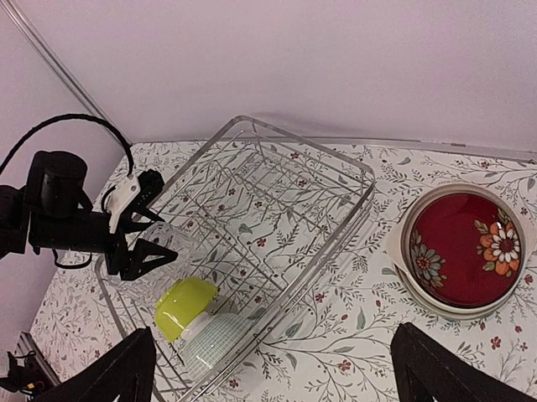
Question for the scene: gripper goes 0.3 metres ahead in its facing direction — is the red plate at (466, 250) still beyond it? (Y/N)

N

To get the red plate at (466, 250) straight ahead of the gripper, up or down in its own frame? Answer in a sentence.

For pointing at the red plate at (466, 250), the required vertical shift in the gripper frame is down.

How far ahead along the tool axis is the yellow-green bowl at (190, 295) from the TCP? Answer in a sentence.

The remaining forward travel before the fingers are even with the yellow-green bowl at (190, 295) is 0.208 metres.

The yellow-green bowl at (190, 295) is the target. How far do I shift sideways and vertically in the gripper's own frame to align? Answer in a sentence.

The in-plane displacement from the gripper axis to the yellow-green bowl at (190, 295) amounts to 0.106 metres left and 0.181 metres down.

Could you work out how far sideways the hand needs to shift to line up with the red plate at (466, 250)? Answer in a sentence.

The off-center distance of the red plate at (466, 250) from the gripper centerline is 0.254 metres right.

